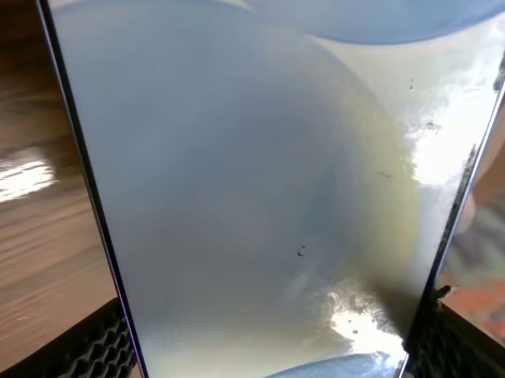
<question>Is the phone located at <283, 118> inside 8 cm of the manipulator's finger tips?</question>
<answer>yes</answer>
